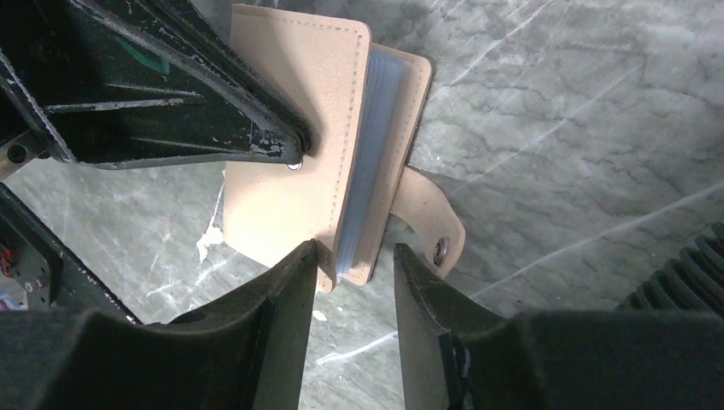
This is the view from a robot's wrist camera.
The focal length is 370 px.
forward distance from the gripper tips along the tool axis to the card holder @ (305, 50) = 4 centimeters
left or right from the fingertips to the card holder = left
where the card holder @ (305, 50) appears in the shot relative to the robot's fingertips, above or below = above
